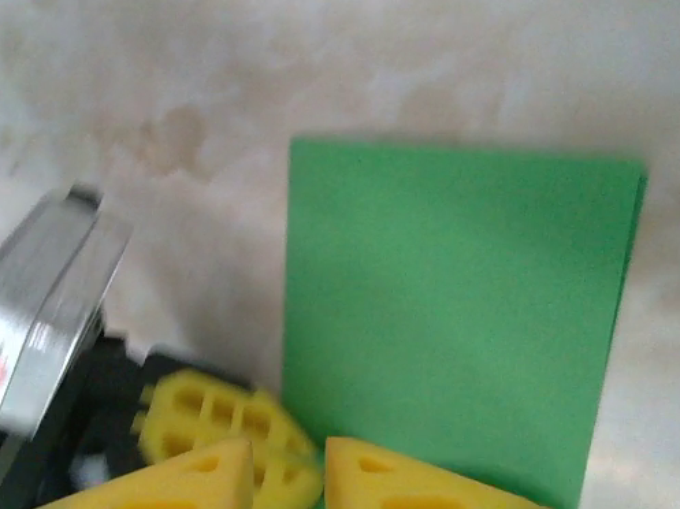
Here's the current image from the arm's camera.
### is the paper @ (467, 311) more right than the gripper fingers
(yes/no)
yes

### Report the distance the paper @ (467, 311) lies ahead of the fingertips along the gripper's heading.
around 2.2in

